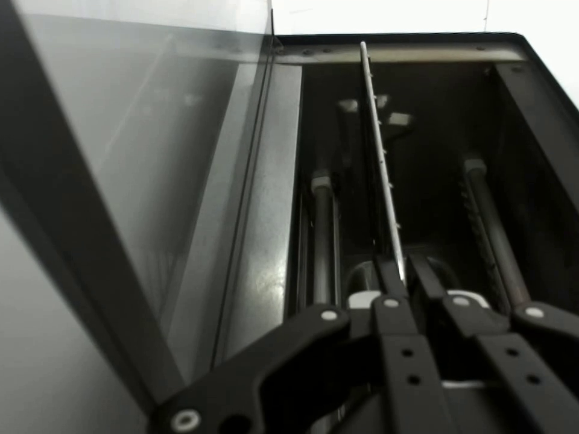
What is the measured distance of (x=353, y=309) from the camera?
129 millimetres

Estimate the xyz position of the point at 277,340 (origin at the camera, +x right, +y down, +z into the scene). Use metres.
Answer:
(-0.003, 0.029, 0.105)

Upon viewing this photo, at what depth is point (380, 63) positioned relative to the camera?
306 millimetres

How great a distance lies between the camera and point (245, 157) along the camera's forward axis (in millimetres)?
230

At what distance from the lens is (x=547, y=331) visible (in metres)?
0.107

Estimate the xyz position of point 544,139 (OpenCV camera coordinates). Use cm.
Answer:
(13.7, -4.2, 22.9)

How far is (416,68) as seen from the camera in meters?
0.306

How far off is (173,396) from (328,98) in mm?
260

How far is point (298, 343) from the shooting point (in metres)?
0.105

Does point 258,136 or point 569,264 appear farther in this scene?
point 258,136

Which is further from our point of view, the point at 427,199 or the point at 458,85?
the point at 427,199

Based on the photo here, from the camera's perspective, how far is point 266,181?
22.4cm

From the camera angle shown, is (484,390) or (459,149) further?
(459,149)

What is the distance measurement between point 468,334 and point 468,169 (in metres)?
0.273

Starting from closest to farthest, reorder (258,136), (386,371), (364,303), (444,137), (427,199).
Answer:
(386,371) < (364,303) < (258,136) < (444,137) < (427,199)

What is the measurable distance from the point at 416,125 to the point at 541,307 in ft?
0.804

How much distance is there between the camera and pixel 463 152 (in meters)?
0.347

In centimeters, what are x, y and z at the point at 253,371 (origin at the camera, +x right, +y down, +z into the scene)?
(-0.8, 3.3, 9.5)

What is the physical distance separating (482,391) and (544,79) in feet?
0.814

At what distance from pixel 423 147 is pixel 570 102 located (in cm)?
12.3

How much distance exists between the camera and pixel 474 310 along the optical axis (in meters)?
0.113

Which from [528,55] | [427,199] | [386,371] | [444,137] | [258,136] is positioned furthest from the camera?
[427,199]

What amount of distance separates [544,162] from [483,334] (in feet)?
0.549
